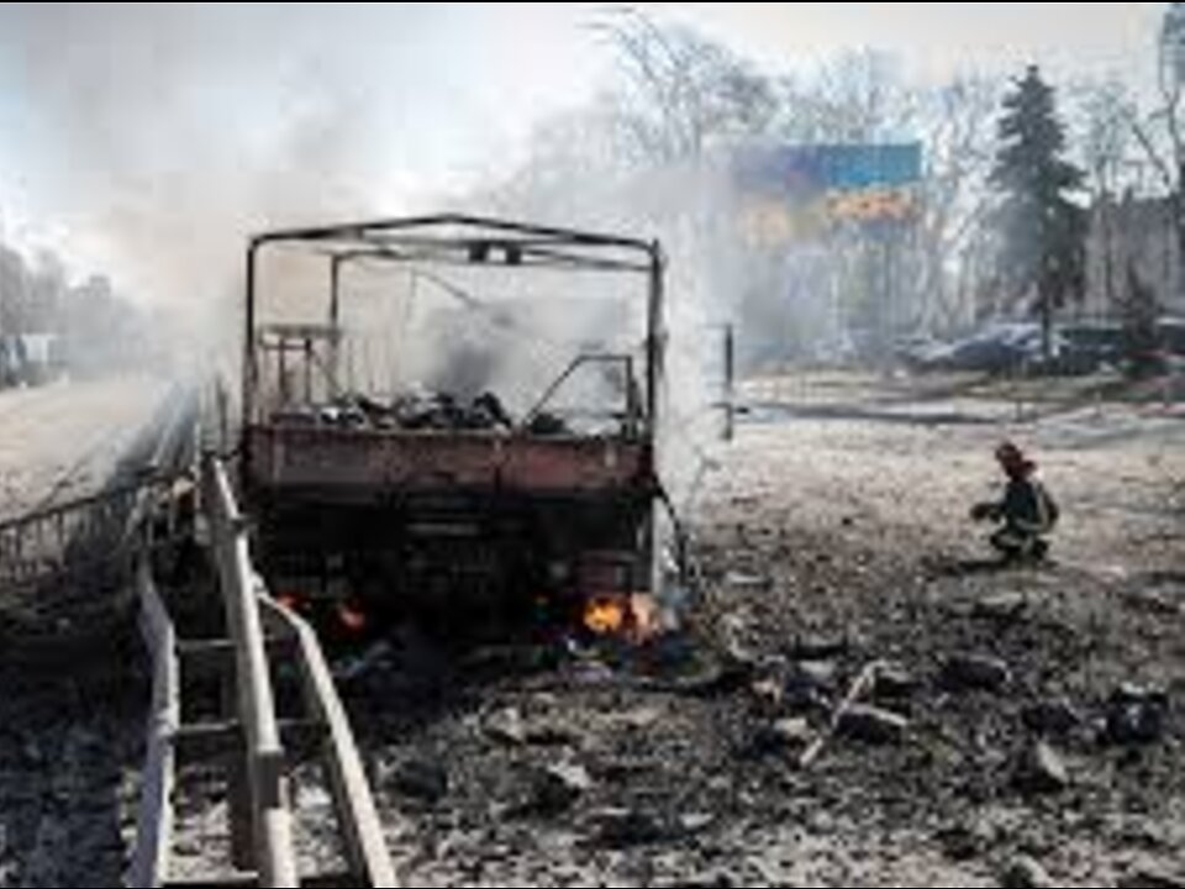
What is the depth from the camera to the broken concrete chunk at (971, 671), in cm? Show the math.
Opposite edges: (940, 670), (1010, 673)
Physical span parallel to the image plane ≈ 35.2 cm
Span in pixels = √((1010 − 940)² + (673 − 670)²) = 70 px
Focal length ≈ 2200 px
Distance = focal length × physical span / span in pixels = 2200 × 35.2 / 70 = 1106.3 cm
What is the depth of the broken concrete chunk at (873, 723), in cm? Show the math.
Opposite edges: (840, 715), (904, 734)
Physical span parallel to the image plane ≈ 30.1 cm
Span in pixels = √((904 − 840)² + (734 − 715)²) = 67 px
Distance = focal length × physical span / span in pixels = 2200 × 30.1 / 67 = 988.4 cm
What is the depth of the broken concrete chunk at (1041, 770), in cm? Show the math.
Opposite edges: (1012, 778), (1070, 778)
Physical span parallel to the image plane ≈ 23.4 cm
Span in pixels = 1070 − 1012 = 58 px
Distance = focal length × physical span / span in pixels = 2200 × 23.4 / 58 = 887.6 cm
